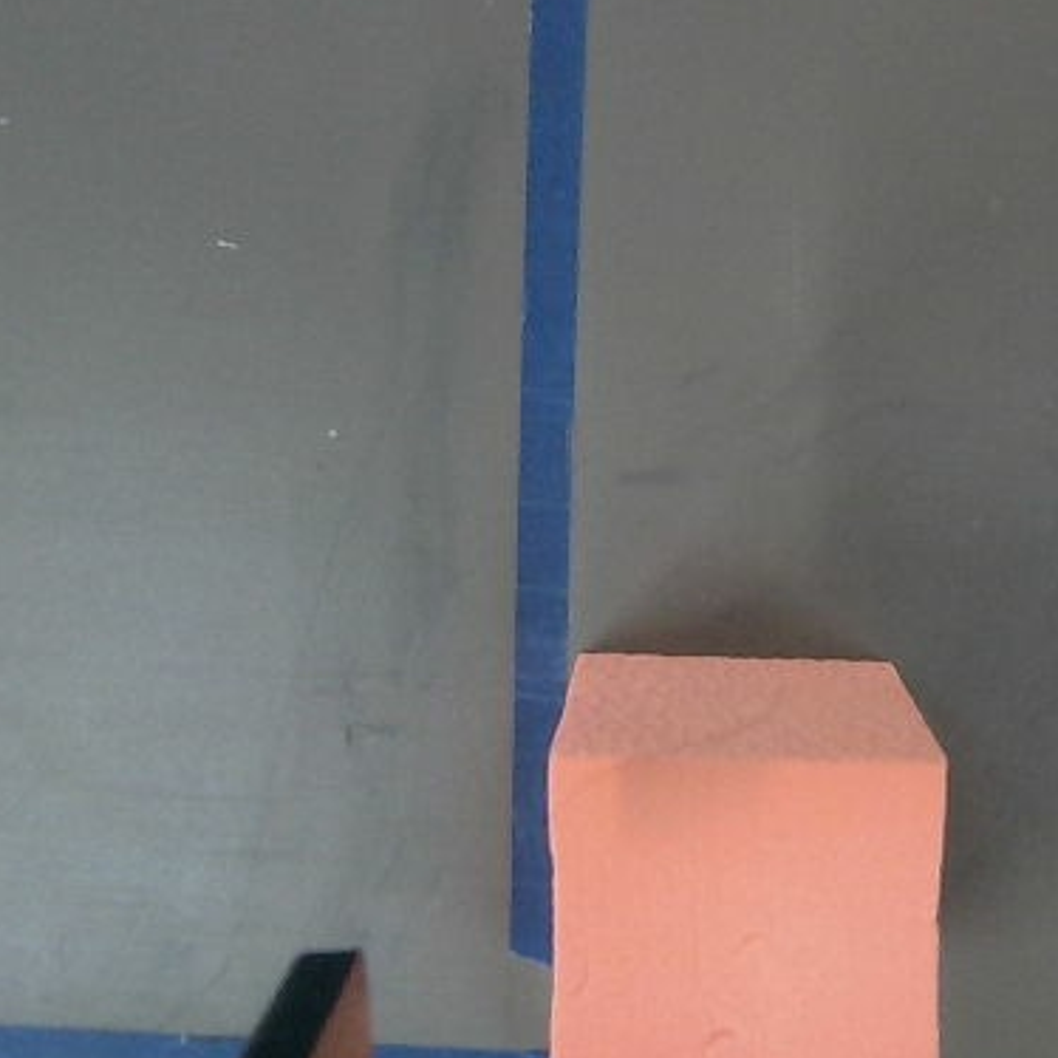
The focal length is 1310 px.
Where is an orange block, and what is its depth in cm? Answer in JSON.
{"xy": [748, 807], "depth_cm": 19.2}
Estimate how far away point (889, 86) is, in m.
0.235
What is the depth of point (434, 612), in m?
0.250
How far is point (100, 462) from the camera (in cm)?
24.8
